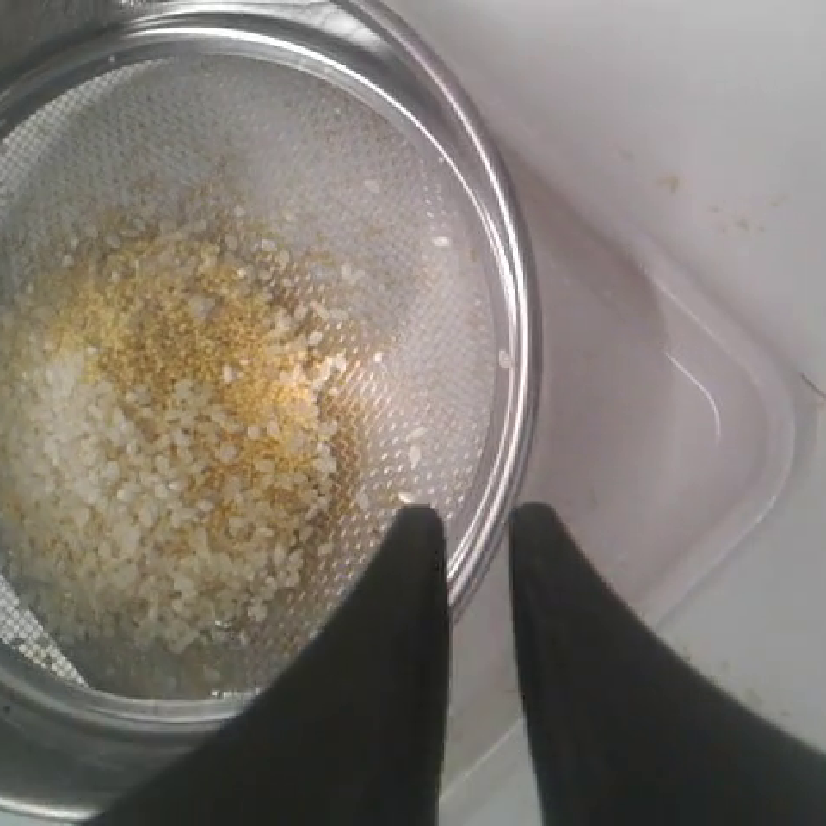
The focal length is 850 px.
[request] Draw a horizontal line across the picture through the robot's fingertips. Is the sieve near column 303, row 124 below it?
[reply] No.
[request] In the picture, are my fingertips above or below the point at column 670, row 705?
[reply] Above.
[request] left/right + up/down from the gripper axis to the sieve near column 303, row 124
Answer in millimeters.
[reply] 40 millimeters to the left, then 57 millimeters up.
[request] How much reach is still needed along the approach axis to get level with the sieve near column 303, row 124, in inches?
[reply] About 5.4 inches.
